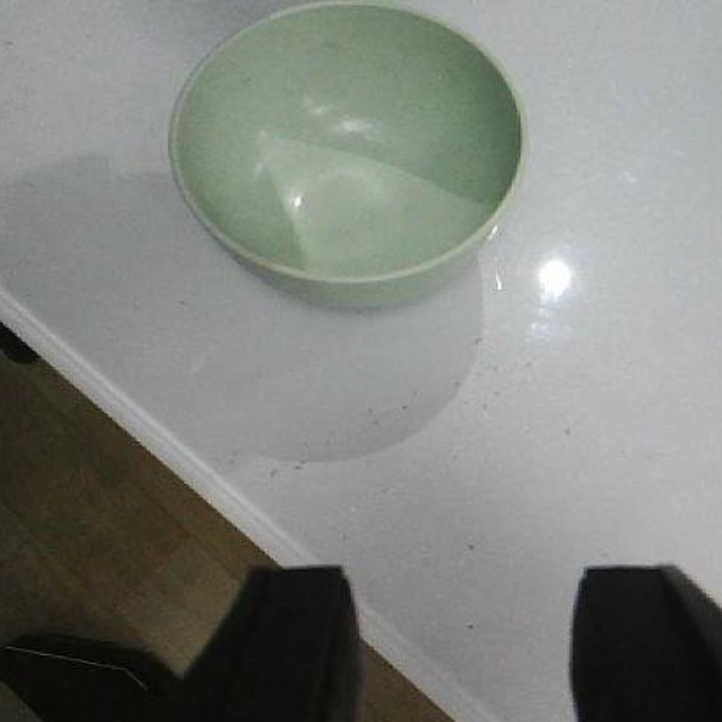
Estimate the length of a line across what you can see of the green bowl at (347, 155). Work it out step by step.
True span ≈ 12.5 cm
Edges: (205, 61), (486, 223)
Apparent span = √((486 - 205)² + (223 - 61)²) = 324 px
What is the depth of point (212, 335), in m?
0.354
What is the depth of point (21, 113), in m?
0.395
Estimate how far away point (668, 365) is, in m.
0.360
